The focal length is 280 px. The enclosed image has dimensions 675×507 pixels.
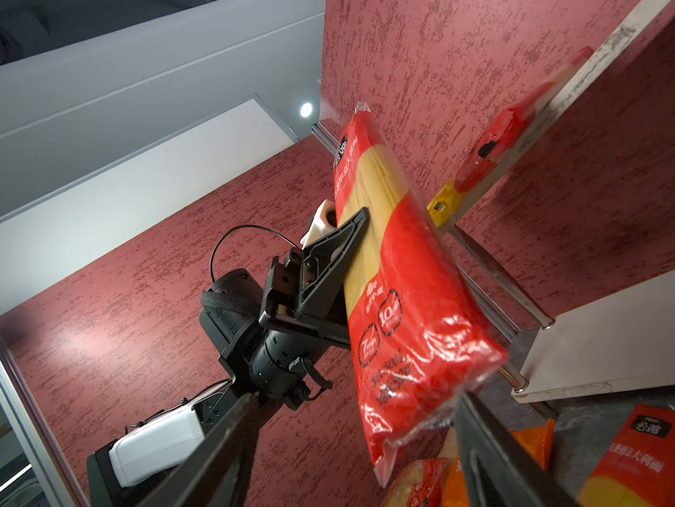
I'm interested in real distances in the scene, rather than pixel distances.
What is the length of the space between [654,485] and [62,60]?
216.1cm

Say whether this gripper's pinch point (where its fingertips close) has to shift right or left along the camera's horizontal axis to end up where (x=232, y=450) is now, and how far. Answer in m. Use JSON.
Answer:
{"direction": "left", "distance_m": 0.033}

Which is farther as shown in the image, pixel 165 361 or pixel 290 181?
pixel 290 181

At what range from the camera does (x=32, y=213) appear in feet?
2.84

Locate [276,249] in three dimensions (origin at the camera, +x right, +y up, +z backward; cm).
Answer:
(-18.0, 1.3, -88.0)

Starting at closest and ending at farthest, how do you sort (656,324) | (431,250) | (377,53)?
1. (431,250)
2. (656,324)
3. (377,53)

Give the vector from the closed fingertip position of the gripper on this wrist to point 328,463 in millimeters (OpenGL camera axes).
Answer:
(-23, -422, -601)

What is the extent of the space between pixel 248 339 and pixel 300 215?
67.8 centimetres

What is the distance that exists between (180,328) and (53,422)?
291mm

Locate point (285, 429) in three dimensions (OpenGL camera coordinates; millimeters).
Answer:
(-123, -399, -713)

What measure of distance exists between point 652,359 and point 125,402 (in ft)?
3.17

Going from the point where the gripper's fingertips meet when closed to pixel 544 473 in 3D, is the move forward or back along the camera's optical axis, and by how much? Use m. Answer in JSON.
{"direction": "back", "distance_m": 0.036}

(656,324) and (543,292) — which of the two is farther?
(543,292)

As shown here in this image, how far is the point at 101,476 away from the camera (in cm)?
36.1

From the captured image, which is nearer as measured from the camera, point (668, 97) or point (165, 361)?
point (668, 97)

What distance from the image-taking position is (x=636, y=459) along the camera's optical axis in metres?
0.29

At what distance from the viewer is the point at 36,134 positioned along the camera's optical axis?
1474 millimetres

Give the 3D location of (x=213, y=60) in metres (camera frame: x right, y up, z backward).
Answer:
(-0.759, 1.120, -1.782)

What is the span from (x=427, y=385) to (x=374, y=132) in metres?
0.21

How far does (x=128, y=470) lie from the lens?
1.172 ft

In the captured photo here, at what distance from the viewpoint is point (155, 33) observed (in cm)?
149.7

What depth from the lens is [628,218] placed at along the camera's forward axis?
1.563ft

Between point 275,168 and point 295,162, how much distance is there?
0.237ft

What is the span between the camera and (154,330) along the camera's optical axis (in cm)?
76.2

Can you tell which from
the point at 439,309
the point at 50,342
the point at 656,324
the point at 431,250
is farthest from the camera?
the point at 50,342

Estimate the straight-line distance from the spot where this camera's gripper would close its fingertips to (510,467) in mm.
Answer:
48

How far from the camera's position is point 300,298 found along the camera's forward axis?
0.21 meters
